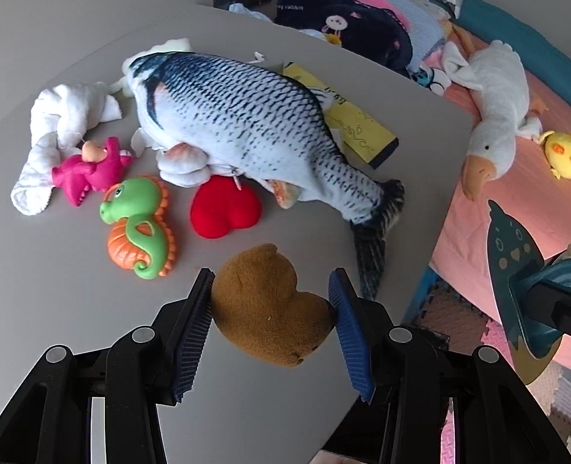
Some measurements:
Give the depth of the surface at (509, 43) relative to the camera.
111.2cm

How far away from the viewer does the surface at (407, 446) sit?
4.5cm

which is nearer, the surface at (111, 339) or the surface at (306, 325)
the surface at (306, 325)

Is distance camera to the surface at (40, 202) smaller than 10cm?
no

How far away does the surface at (463, 263) sit from the point where this was shot?
84.8cm

